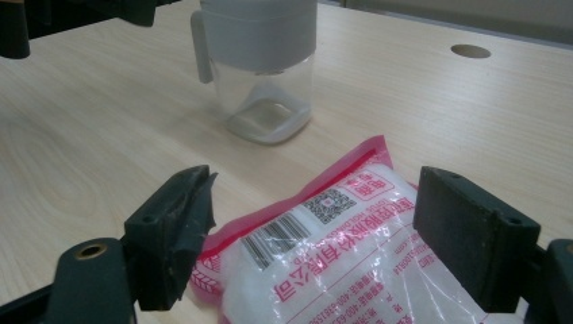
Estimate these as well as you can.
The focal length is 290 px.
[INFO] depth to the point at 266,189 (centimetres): 22
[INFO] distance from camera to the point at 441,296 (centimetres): 11
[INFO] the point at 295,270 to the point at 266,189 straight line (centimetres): 10
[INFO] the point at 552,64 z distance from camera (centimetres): 36
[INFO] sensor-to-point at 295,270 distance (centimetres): 13
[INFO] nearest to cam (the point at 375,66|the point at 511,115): point at 511,115
